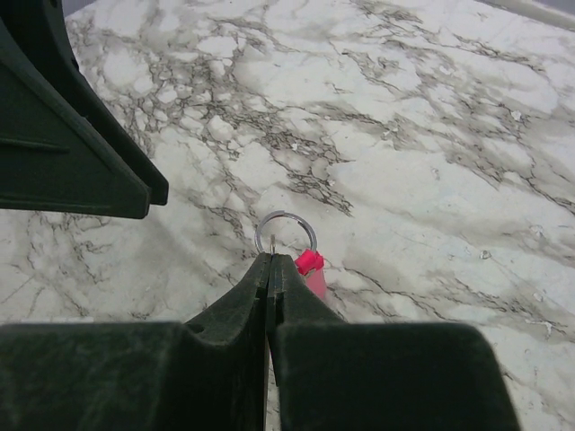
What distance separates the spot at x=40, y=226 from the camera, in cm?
32.4 cm
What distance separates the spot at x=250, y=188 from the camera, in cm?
31.6 cm
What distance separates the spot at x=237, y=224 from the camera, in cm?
29.8 cm
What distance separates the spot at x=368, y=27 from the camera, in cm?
41.9 cm
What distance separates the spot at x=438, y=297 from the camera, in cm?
24.5 cm
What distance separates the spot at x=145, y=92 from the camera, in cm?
40.8 cm
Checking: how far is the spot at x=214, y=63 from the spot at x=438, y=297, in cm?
35.4 cm
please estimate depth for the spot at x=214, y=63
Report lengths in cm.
42.0 cm
